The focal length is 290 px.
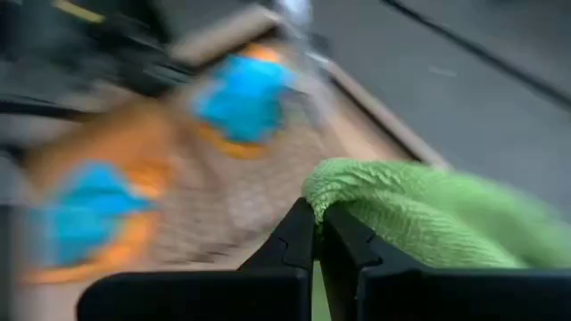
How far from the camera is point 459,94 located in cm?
169.0

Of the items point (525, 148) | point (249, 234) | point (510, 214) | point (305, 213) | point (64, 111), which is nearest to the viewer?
point (305, 213)

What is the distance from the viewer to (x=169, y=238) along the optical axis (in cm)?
55.7

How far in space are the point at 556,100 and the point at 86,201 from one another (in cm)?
209.8

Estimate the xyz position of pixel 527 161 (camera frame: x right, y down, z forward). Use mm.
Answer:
(1144, 5, 1390)

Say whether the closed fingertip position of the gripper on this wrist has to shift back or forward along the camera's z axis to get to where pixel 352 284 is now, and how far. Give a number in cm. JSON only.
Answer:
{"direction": "back", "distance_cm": 4.6}

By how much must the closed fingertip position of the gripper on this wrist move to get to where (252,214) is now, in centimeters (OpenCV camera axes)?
(-8.3, 8.3, 44.1)

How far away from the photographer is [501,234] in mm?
139

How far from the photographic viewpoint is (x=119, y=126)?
2.431 feet

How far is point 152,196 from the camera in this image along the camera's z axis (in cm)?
59.7

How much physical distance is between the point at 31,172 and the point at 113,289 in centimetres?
90.2

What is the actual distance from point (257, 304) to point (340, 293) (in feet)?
0.143

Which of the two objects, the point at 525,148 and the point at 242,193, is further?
the point at 525,148

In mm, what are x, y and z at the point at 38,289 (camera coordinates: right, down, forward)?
(-483, 246, 549)

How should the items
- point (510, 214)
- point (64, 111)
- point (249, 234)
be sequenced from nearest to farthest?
1. point (510, 214)
2. point (249, 234)
3. point (64, 111)

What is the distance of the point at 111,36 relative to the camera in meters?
0.516

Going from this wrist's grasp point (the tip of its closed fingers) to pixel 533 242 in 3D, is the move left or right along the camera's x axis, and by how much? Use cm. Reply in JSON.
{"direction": "right", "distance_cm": 10.7}

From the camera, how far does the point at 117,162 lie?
69.2cm

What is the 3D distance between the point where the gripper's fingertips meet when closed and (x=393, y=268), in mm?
52

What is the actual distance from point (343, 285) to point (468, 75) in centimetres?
206.8

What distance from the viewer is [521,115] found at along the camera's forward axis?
60.40 inches

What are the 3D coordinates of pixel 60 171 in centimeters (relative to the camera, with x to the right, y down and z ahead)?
(-55.2, 2.6, 68.5)

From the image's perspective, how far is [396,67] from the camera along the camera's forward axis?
6.266 ft

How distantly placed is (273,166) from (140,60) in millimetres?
318

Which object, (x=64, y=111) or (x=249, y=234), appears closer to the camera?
(x=249, y=234)

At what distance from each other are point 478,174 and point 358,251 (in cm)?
162.2

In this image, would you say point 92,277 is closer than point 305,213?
No
